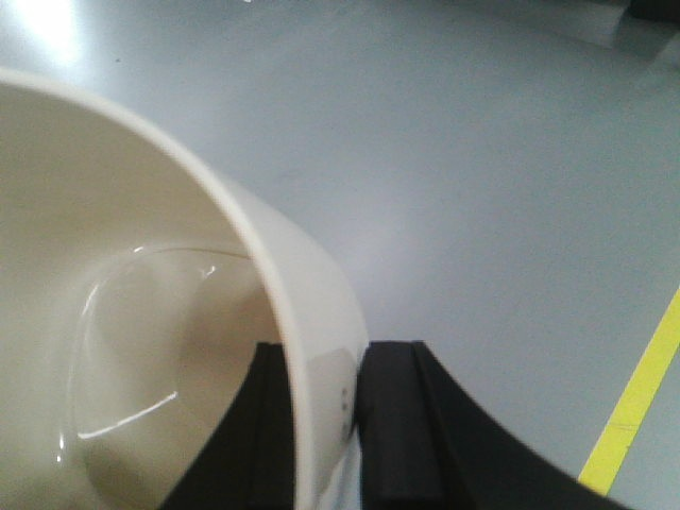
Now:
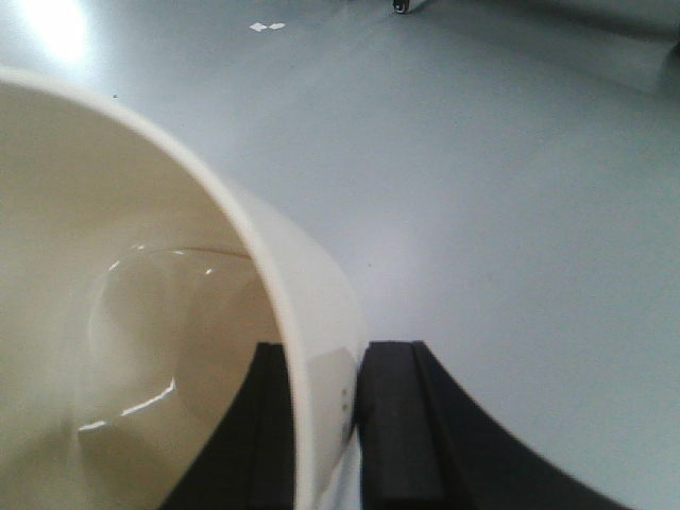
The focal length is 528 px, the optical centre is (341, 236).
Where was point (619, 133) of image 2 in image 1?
[574, 78]
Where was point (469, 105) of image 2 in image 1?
[442, 60]
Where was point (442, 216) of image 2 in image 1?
[420, 149]
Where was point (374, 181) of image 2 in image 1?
[360, 123]
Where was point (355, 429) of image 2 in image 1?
on the gripper
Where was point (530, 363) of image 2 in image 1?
[495, 256]
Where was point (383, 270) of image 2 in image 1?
[369, 192]
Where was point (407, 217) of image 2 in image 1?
[389, 150]
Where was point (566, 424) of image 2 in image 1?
[525, 298]
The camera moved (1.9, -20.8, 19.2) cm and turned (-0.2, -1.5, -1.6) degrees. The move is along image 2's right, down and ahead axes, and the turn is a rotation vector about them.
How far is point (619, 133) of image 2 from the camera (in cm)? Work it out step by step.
Same point in image 1: (574, 78)
Lens distortion: small
Corrected for the turn = (574, 78) rotated by (0.2, 1.5, 1.6) degrees = (595, 81)
Disparity in y = 81 − 133 = -52 px
Pixels from centre = 81 − 236 = -155 px
Depth = (focal length × move down − pixels from centre × move ahead) / disparity = (528 × (-20.8) − (-155) × 19.2) / (-52) = (-10982.4 − (-2976)) / (-52) = -8006.4 / (-52) = 154.0 cm
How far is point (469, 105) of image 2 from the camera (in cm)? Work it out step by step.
Same point in image 1: (442, 60)
Lens distortion: small
Corrected for the turn = (442, 60) rotated by (0.2, 1.5, 1.6) degrees = (461, 60)
Disparity in y = 60 − 105 = -45 px
Pixels from centre = 60 − 236 = -176 px
Depth = (focal length × move down − pixels from centre × move ahead) / disparity = (528 × (-20.8) − (-176) × 19.2) / (-45) = (-10982.4 − (-3379.2)) / (-45) = -7603.2 / (-45) = 169.0 cm
